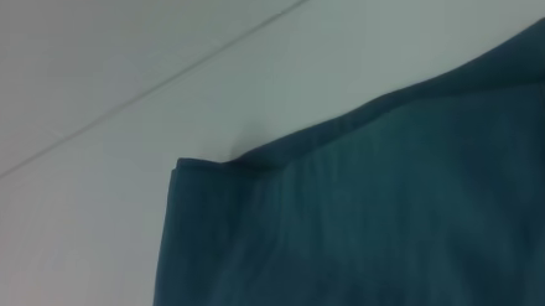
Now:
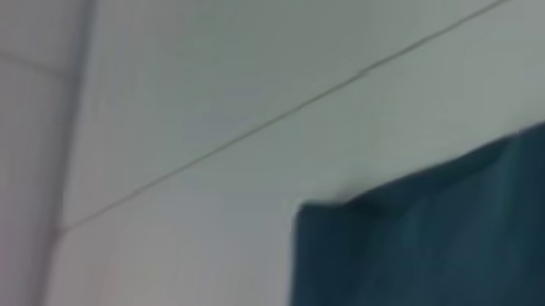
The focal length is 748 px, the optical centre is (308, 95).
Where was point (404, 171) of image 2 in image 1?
[287, 131]
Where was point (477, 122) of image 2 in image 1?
[358, 79]
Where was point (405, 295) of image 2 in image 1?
[278, 254]
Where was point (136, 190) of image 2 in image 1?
[27, 157]
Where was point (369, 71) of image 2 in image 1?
[260, 30]
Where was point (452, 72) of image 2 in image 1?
[338, 30]
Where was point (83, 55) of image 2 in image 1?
out of view
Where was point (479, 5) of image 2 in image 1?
out of view
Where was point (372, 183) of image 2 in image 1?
[256, 144]
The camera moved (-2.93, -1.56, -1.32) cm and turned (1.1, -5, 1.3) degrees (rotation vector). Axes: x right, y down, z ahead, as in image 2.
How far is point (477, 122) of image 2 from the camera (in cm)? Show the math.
In image 1: (358, 79)
Lens distortion: small
Corrected for the turn = (358, 79) rotated by (-1.1, 5, -1.3) degrees = (424, 91)
Parallax in x = 424 - 477 = -53 px
Pixels from centre = 424 - 308 = 116 px
Depth = (focal length * move right - pixels from centre * move ahead) / parallax = (748 * (-2.93) - 116 * (-1.32)) / (-53) = (-2191.64 - (-153.12)) / (-53) = -2038.52 / (-53) = 38.5 cm
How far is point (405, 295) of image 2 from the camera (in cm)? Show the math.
In image 1: (278, 254)
Lens distortion: small
Corrected for the turn = (278, 254) rotated by (-1.1, 5, -1.3) degrees = (347, 269)
Parallax in x = 347 - 405 = -58 px
Pixels from centre = 347 - 308 = 39 px
Depth = (focal length * move right - pixels from centre * move ahead) / parallax = (748 * (-2.93) - 39 * (-1.32)) / (-58) = (-2191.64 - (-51.48)) / (-58) = -2140.16 / (-58) = 36.9 cm
